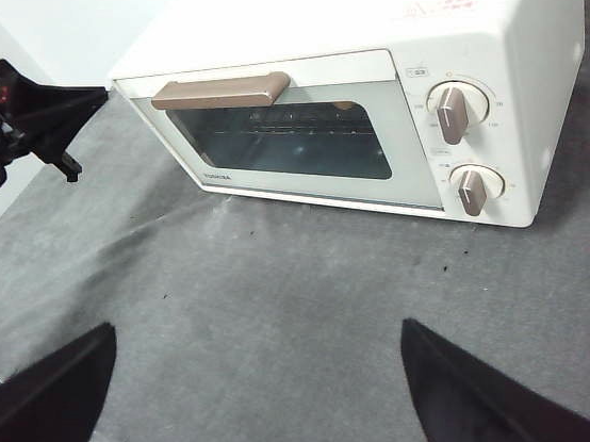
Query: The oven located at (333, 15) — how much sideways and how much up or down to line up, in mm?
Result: right by 52 / up by 84
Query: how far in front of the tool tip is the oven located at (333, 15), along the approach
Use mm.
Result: 259
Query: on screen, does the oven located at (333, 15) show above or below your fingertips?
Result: above
